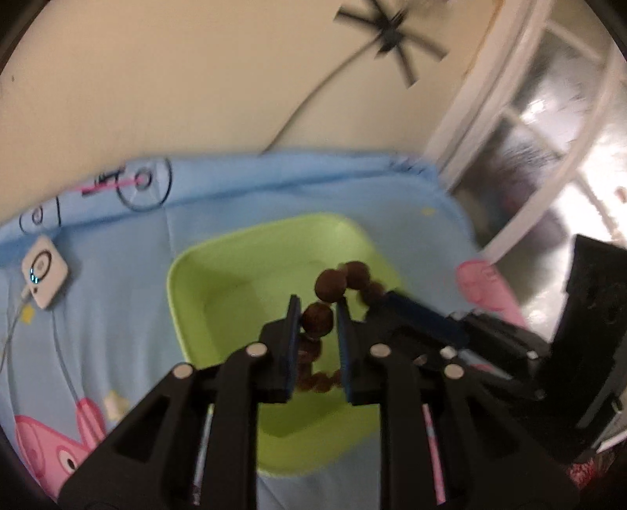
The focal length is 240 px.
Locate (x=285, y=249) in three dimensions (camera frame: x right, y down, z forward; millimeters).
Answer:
(-28, 0, 218)

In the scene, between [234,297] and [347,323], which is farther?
[234,297]

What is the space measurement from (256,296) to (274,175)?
0.524ft

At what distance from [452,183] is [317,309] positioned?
538mm

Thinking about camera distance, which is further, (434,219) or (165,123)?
(434,219)

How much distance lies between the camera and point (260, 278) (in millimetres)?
219

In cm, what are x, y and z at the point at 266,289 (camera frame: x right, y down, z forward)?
(-4.5, 3.6, 21.5)

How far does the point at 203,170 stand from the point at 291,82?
0.483ft

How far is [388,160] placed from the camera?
15.70 inches

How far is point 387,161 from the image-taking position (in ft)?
1.30

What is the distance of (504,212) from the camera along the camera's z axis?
1.341 ft

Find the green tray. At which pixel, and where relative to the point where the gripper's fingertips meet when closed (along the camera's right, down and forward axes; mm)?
(235, 282), offset (-71, -6, 75)

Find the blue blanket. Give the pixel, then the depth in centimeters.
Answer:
(118, 306), 15.9 centimeters

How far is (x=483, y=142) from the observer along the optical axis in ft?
1.32

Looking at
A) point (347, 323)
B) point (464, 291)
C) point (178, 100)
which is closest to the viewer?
point (347, 323)

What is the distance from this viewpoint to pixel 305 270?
0.23m

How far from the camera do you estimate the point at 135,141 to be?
19.4 cm

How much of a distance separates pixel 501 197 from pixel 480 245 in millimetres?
130

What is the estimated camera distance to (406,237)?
12.82 inches
